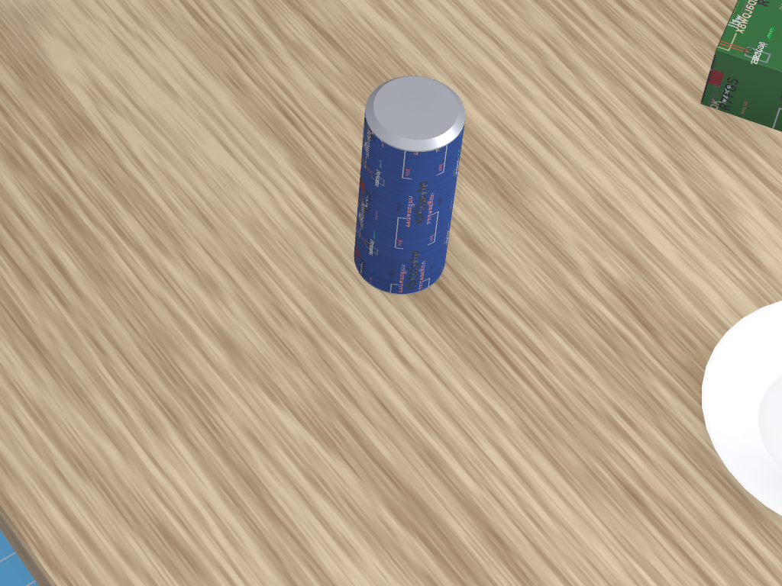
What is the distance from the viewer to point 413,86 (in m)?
1.01

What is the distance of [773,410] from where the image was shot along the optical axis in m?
1.06

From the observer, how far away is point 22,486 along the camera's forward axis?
1002mm

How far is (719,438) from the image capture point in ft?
3.36

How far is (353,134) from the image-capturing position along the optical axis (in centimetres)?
116.3

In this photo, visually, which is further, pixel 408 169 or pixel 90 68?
pixel 90 68

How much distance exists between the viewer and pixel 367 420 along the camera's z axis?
1.04m

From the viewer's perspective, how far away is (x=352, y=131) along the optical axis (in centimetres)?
116.4

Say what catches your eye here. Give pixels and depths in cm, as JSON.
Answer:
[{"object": "can", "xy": [407, 183], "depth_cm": 100.8}]

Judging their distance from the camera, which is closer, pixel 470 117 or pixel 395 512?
pixel 395 512

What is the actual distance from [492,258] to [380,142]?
14.9cm

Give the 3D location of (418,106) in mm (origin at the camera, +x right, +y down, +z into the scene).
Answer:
(15, -98, 999)

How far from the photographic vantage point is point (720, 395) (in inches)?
41.13

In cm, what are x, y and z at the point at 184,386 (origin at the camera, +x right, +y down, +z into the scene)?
(-11.4, 5.1, 104.6)

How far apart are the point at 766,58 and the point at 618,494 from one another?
11.90 inches

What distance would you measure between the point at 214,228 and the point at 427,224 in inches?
5.63

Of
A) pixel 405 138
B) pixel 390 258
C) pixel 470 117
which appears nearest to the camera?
pixel 405 138

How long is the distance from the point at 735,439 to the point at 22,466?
1.259ft
